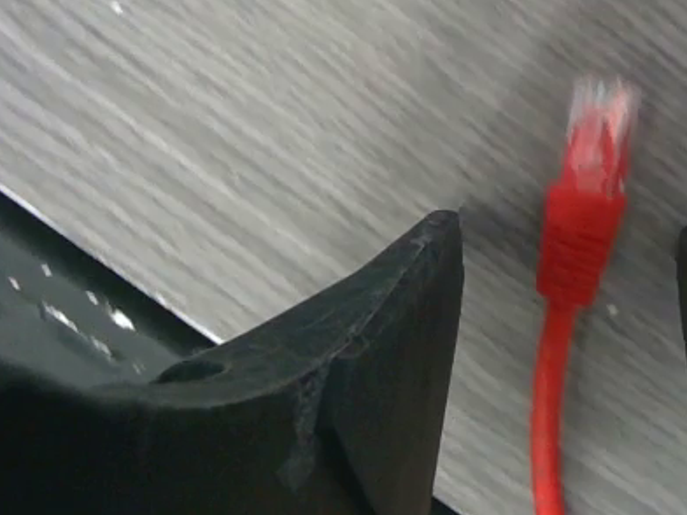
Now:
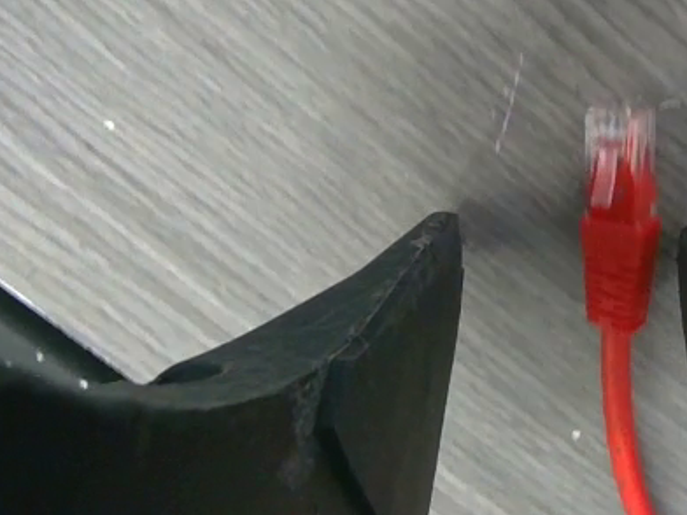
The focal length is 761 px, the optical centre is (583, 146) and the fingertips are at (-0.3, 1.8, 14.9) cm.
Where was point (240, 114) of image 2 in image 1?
out of view
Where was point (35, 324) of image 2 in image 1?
[42, 235]
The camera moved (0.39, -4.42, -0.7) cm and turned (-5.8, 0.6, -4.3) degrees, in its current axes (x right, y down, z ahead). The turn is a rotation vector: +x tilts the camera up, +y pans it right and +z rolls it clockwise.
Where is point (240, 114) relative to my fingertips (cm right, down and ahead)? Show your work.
Match in image 1: out of view, so can't triangulate
Depth ≈ 14.7 cm
Right of the camera = (x − centre x) × depth ÷ focal length = (240 − 583) × 14.7 ÷ 761 = -6.6 cm
Down from the camera = (y − centre y) × depth ÷ focal length = (114 − 146) × 14.7 ÷ 761 = -0.6 cm
From the fingertips = (right, down, depth) − fingertips = (-6.6, -0.6, 14.7) − (-0.3, 1.8, 14.9) = (-6.3, -2.4, -0.2) cm
Between the fingers? no
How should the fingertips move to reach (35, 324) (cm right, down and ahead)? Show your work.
Match in image 1: (42, 235)
Lens distortion: small
Corrected for the turn = (42, 235) rotated by (5.8, -0.6, 4.3) degrees = (30, 117)
Shift in y = 117 − 324 = -207 px
Pixels from centre = 117 − 146 = -29 px
Depth = (focal length × move down − pixels from centre × move ahead) ÷ shift = (761 × (-4.42) − (-29) × (-0.7)) ÷ (-207) = (-3363.62 − 20.3) ÷ (-207) = -3383.92 ÷ (-207) = 16.3 cm
Right of the camera ≈ -11.9 cm
Down from the camera ≈ 3.9 cm
From the fingertips = (right, down, depth) − fingertips = (-11.9, 3.9, 16.3) − (-0.3, 1.8, 14.9) = (-11.6, 2.1, 1.4) cm
Between the fingers? no
